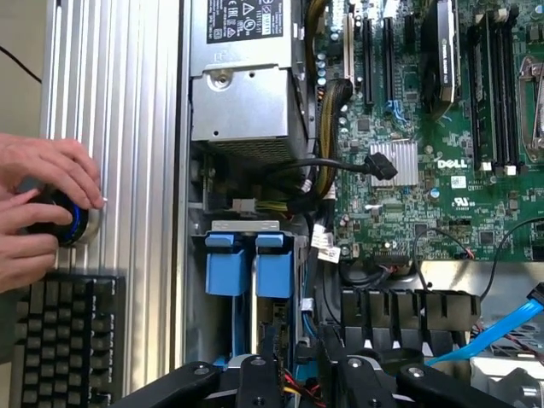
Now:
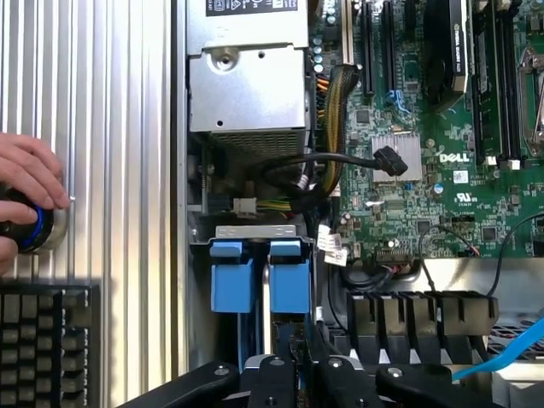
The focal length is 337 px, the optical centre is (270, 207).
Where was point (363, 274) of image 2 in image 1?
[362, 273]
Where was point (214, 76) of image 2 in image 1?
[212, 93]
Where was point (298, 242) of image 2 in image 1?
[281, 236]
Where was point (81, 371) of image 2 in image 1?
[107, 352]
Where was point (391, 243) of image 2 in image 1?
[388, 244]
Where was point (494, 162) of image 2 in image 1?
[489, 168]
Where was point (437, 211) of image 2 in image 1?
[435, 214]
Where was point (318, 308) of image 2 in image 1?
[309, 299]
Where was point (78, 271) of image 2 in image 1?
[108, 263]
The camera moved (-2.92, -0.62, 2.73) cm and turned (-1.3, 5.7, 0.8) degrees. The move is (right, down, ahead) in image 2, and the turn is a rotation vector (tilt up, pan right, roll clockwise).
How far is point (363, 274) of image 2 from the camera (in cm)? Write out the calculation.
Same point in image 1: (362, 273)
Lens distortion: small
Corrected for the turn = (362, 273) rotated by (1.3, -5.7, -0.8) degrees = (327, 263)
Parallax in x = 327 - 363 = -36 px
Pixels from centre = 327 - 270 = 57 px
Depth = (focal length * move right - pixels from centre * move ahead) / parallax = (337 * (-2.92) - 57 * 2.73) / (-36) = (-984.04 - 155.61) / (-36) = -1139.65 / (-36) = 31.7 cm
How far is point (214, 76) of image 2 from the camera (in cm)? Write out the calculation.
Same point in image 1: (212, 93)
Lens distortion: small
Corrected for the turn = (212, 93) rotated by (1.3, -5.7, -0.8) degrees = (174, 83)
Parallax in x = 174 - 214 = -40 px
Pixels from centre = 174 - 270 = -96 px
Depth = (focal length * move right - pixels from centre * move ahead) / parallax = (337 * (-2.92) - (-96) * 2.73) / (-40) = (-984.04 - (-262.08)) / (-40) = -721.96 / (-40) = 18.0 cm
